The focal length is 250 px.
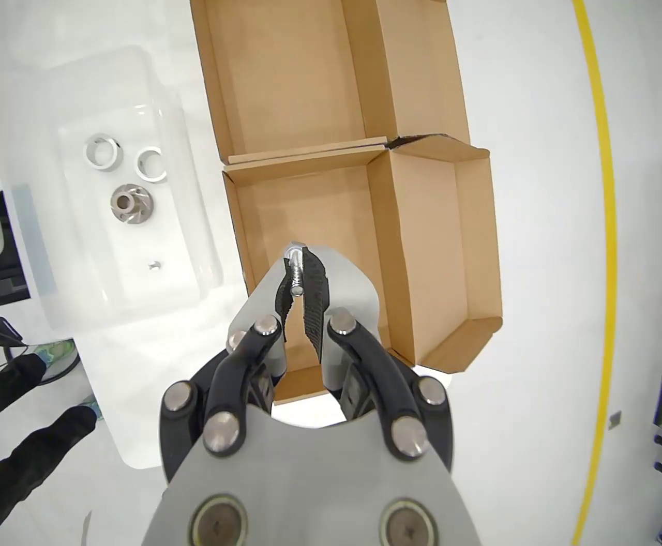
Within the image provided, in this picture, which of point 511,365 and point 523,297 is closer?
point 523,297

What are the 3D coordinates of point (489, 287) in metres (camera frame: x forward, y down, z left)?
(0.471, 0.050, -0.329)

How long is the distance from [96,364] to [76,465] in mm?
1334

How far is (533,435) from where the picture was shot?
1254 millimetres

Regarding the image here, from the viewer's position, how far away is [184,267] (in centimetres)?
37.1

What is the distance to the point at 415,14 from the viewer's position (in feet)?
1.278

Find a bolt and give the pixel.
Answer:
(296,279)

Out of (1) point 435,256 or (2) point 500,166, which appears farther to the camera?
(2) point 500,166

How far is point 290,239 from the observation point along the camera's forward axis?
384 mm

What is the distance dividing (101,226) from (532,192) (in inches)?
44.04

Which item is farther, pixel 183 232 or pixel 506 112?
pixel 506 112

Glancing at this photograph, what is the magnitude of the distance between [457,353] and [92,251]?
56.7cm

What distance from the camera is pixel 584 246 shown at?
838 mm

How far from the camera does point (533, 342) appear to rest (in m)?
1.095

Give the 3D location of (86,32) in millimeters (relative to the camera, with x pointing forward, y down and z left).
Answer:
(317, -324, 329)

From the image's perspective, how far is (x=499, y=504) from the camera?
1361mm

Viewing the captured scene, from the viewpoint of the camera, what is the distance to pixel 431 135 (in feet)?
0.997

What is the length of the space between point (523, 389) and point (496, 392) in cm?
14.4
